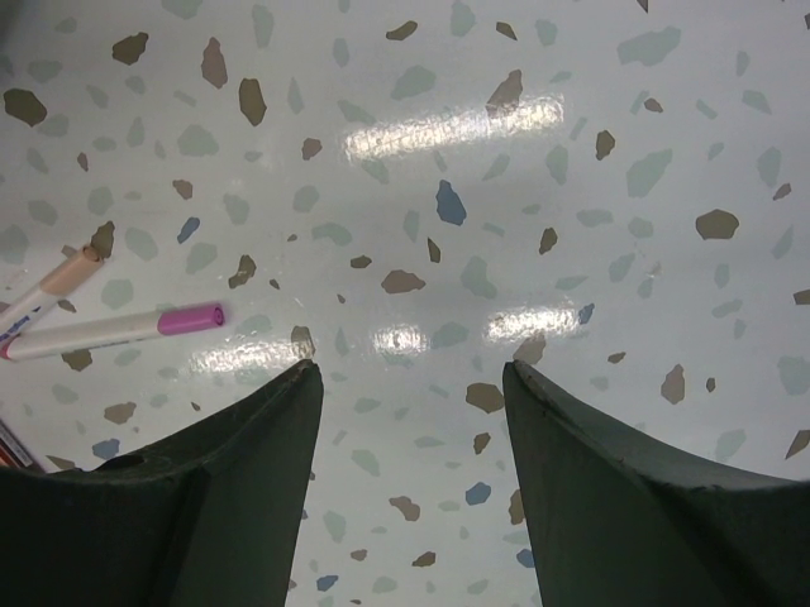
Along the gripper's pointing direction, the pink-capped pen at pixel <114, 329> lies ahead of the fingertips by 7.7 centimeters.
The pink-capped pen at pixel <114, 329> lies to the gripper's left.
